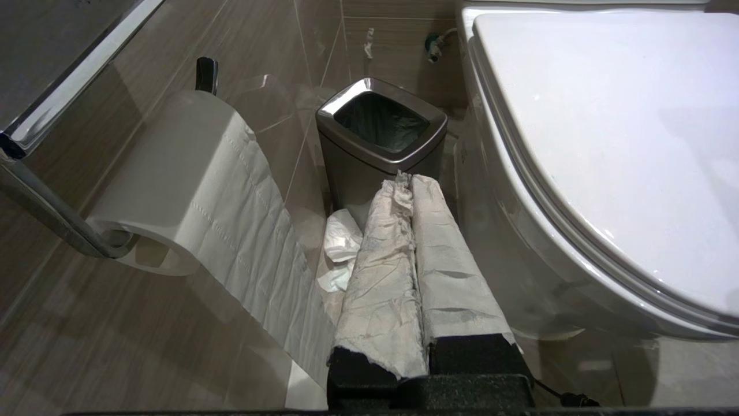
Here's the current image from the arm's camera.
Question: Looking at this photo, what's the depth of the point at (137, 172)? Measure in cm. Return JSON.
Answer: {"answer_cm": 20.3}

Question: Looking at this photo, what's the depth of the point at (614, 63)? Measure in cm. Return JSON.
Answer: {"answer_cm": 50.5}

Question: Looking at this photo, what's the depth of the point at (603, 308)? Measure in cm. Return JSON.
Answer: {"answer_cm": 39.0}

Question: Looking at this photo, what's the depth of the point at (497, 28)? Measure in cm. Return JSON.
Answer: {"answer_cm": 56.5}

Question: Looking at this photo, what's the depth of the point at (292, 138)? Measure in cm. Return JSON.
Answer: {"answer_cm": 65.1}

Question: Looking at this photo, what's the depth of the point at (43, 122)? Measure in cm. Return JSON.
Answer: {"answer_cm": 9.7}

